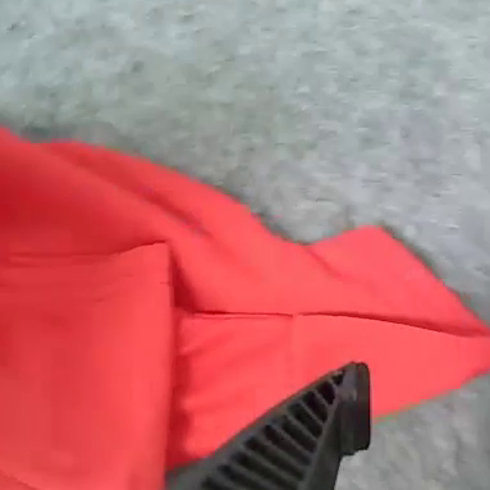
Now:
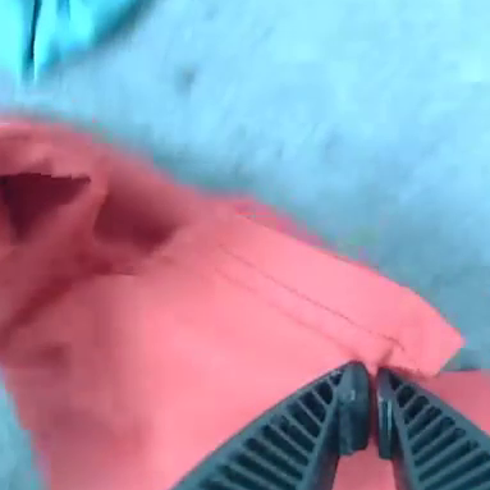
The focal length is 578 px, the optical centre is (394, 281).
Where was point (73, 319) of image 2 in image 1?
out of view
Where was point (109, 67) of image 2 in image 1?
out of view
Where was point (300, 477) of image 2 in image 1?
on the gripper
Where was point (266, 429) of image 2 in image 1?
on the gripper
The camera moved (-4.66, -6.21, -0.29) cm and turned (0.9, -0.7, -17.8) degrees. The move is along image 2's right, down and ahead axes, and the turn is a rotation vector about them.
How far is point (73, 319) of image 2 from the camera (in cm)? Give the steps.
Same point in image 1: out of view, so can't triangulate
Depth ≈ 22.8 cm
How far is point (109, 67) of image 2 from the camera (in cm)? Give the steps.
Same point in image 1: out of view, so can't triangulate
Depth ≈ 27.9 cm
